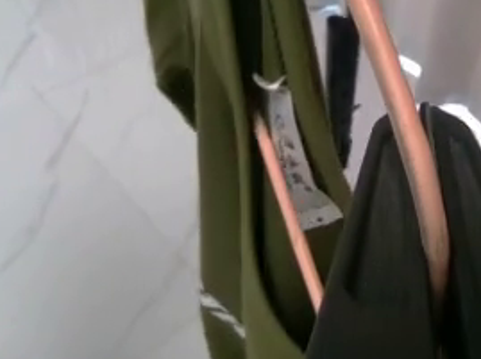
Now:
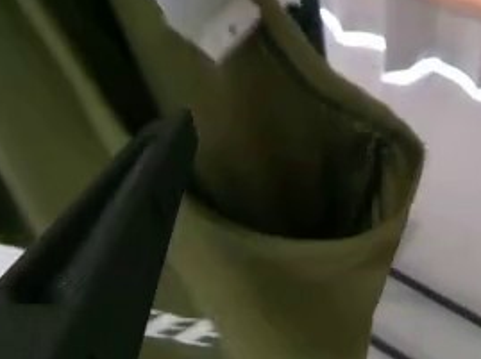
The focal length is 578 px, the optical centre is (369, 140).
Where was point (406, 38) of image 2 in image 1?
[442, 78]
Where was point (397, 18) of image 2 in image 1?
[433, 61]
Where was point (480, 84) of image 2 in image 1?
out of view
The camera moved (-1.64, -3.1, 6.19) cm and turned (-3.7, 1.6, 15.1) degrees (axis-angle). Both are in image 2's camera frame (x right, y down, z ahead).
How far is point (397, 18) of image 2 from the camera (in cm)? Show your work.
In image 1: (433, 61)
Lens distortion: small
With the camera's turn undone = (433, 61) rotated by (3.7, -1.6, -15.1) degrees = (390, 11)
Parallax in x = 390 - 397 = -7 px, too small to triangulate
Estimated depth ≈ 137.7 cm
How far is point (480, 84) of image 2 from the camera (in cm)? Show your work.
In image 1: out of view, so can't triangulate
Estimated depth ≈ 144.5 cm
